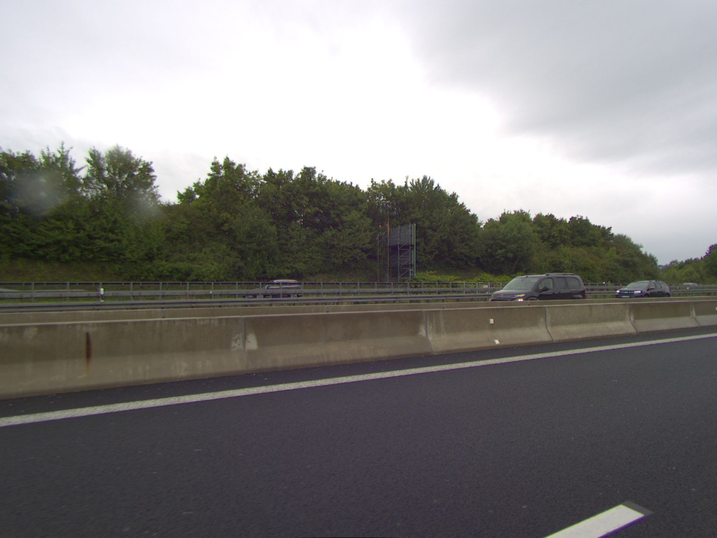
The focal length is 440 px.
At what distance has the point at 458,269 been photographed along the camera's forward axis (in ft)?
202

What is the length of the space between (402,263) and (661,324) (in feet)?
122

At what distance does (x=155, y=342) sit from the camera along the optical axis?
5967 millimetres

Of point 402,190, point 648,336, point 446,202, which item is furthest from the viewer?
point 446,202

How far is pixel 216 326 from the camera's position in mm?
6394

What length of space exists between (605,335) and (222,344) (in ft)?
29.9

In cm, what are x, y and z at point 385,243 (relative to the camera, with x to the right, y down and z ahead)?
(320, -288, 5203)

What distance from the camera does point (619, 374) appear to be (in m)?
6.72

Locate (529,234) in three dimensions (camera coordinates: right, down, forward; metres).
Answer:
(24.08, -4.63, 62.71)

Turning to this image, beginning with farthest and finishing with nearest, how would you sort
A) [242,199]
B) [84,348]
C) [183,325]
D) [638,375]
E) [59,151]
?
[242,199] → [59,151] → [638,375] → [183,325] → [84,348]

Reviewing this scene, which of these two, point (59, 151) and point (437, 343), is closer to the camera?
point (437, 343)

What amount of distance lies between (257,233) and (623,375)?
130 ft

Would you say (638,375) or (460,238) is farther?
(460,238)

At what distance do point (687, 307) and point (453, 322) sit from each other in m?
9.78

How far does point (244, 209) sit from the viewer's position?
45114 mm

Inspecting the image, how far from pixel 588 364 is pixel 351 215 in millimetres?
44260

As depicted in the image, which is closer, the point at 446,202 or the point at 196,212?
the point at 196,212

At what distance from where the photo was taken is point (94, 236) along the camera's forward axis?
3697 centimetres

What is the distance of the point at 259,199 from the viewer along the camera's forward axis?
48315 millimetres

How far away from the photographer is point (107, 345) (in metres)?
5.67

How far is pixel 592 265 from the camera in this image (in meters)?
74.0

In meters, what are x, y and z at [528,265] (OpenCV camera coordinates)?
(25.82, -0.54, 67.50)

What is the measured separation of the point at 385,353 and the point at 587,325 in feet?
20.0
